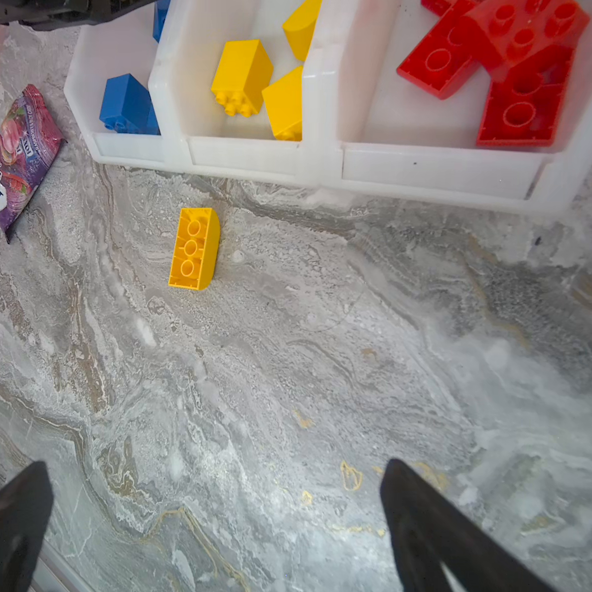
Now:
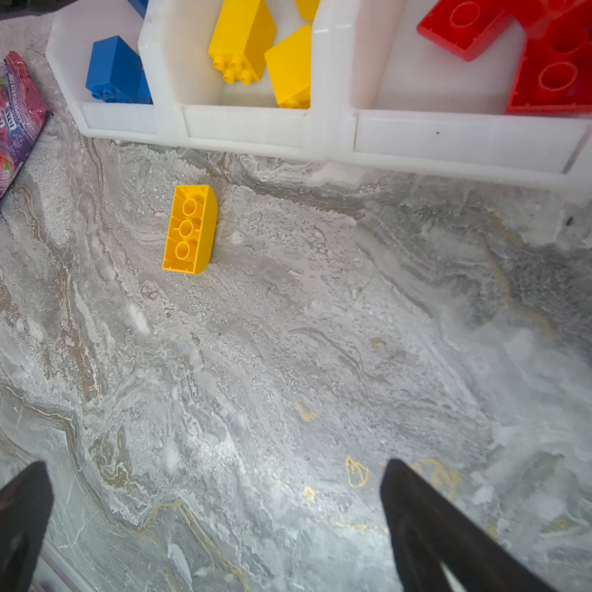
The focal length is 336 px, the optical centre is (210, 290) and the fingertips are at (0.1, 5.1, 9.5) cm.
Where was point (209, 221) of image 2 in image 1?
[212, 240]
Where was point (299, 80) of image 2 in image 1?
[293, 116]
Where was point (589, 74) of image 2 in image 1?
[546, 113]
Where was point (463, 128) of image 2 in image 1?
[438, 160]
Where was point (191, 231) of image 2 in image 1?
[195, 250]
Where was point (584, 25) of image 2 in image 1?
[540, 71]
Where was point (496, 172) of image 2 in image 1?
[468, 198]
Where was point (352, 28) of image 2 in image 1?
[336, 75]
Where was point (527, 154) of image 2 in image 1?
[493, 182]
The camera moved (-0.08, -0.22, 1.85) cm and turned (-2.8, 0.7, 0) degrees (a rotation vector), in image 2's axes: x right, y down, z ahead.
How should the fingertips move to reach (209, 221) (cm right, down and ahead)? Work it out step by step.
Match in image 1: (212, 240)
Lens distortion: small
With the camera's turn undone = (212, 240) rotated by (2.8, -0.7, 0) degrees = (208, 223)
Shift in y = 223 - 221 = 2 px, too small to triangulate
Depth: about 26.0 cm
Right of the camera: about -0.1 cm
Down from the camera: about -5.0 cm
From the fingertips = (right, down, depth) - fingertips = (-0.1, -5.0, 26.0) - (0.1, 5.1, 9.5) = (-0.2, -10.1, 16.5) cm
Between the fingers? no
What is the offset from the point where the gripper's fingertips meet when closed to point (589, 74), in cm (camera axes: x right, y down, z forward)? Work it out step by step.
Match in image 1: (546, 113)
Lens distortion: small
With the camera's turn undone = (546, 113) rotated by (2.8, -0.7, 0) degrees = (547, 94)
Shift in x = 547 - 589 = -42 px
Pixels from centre = 547 - 210 = 337 px
Depth = (focal length * move right - pixels from centre * move ahead) / shift = (336 * (-0.08) - 337 * 1.85) / (-42) = (-26.88 - 623.45) / (-42) = -650.33 / (-42) = 15.5 cm
Right of the camera: about 17.6 cm
Down from the camera: about -9.3 cm
From the fingertips = (right, down, depth) - fingertips = (17.6, -9.3, 15.5) - (0.1, 5.1, 9.5) = (17.5, -14.4, 6.0) cm
Between the fingers? no
